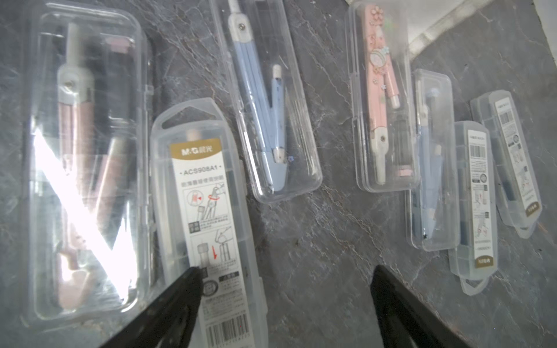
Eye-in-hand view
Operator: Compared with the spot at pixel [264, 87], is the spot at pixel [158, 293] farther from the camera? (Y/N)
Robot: N
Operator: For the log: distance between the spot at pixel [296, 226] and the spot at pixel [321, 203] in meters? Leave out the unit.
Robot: 0.024
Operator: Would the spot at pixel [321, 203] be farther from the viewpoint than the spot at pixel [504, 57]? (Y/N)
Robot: N
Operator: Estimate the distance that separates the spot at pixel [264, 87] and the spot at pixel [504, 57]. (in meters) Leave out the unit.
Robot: 0.303
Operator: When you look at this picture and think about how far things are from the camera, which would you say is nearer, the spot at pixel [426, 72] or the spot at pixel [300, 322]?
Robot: spot at pixel [300, 322]
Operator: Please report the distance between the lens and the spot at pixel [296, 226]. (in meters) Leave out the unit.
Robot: 0.139
